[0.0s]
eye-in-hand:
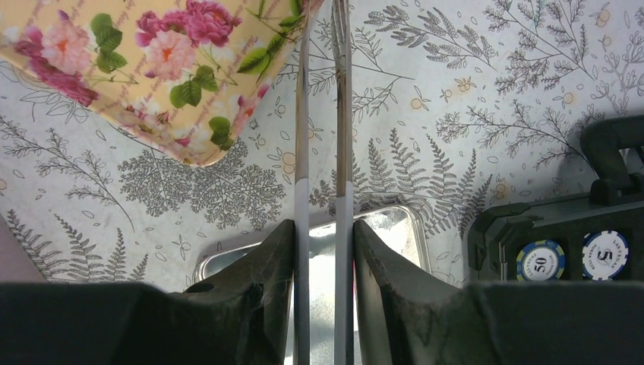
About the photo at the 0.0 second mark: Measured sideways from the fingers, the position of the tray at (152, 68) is 11.9 cm to the left.
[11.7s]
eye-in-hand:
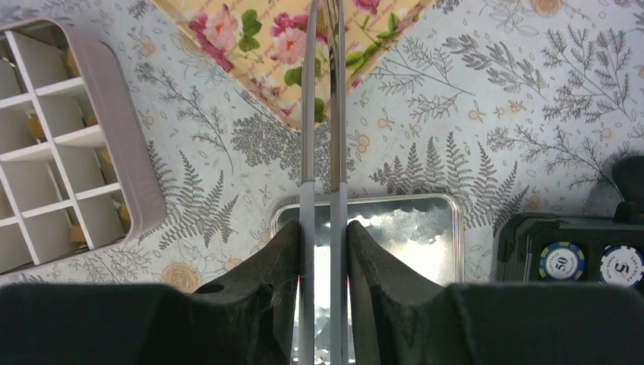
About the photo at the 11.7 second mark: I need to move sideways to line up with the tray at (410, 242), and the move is 8.6 cm to the right.
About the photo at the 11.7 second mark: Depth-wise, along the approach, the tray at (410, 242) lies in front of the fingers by 8.5 cm.
